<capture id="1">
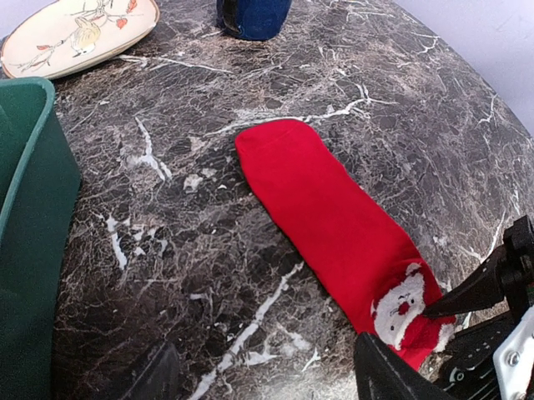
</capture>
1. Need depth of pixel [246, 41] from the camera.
29.8 centimeters
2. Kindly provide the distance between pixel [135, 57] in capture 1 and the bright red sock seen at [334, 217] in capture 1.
25.3 centimeters
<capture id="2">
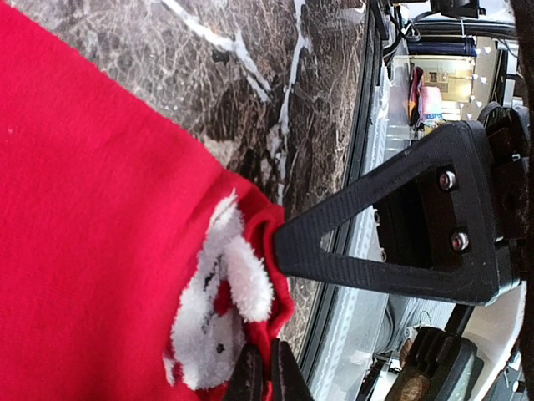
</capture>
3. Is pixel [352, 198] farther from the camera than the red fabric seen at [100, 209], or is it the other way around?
pixel [352, 198]
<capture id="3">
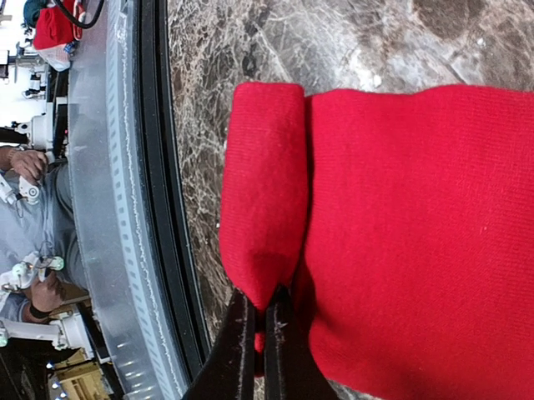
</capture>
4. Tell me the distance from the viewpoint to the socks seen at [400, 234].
5.6 centimeters
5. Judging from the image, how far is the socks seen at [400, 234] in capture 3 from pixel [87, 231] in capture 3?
43.5 centimeters
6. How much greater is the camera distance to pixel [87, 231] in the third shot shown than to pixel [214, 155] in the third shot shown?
26.1 centimeters
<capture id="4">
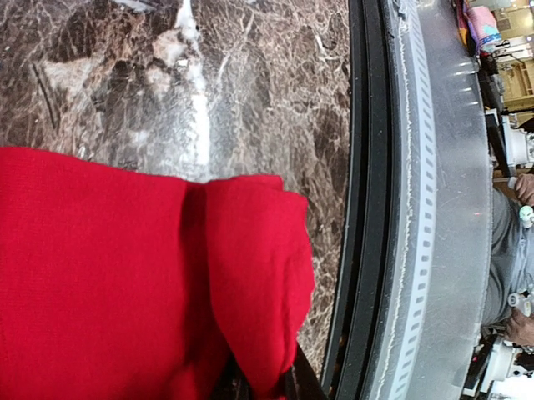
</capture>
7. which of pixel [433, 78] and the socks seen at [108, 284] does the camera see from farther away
pixel [433, 78]
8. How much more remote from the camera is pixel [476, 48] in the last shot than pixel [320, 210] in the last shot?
30.1 centimeters
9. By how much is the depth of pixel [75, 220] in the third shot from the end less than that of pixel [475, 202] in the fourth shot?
27.7 centimeters
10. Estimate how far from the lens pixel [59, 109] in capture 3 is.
51.5 centimeters
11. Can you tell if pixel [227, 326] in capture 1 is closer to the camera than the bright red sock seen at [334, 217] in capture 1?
yes
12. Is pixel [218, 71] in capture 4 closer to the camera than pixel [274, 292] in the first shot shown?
yes
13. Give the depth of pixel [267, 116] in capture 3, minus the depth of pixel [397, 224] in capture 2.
-4.7 centimeters
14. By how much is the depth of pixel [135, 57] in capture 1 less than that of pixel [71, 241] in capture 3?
43.9 centimeters
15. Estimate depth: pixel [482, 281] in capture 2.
7.3 centimeters
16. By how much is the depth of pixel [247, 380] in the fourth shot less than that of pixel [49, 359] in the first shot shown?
5.9 centimeters
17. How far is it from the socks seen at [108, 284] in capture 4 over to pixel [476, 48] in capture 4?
70.3 centimeters
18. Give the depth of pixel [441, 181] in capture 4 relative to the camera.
22.3 centimeters
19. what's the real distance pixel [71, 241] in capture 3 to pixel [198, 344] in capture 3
73.7 centimeters
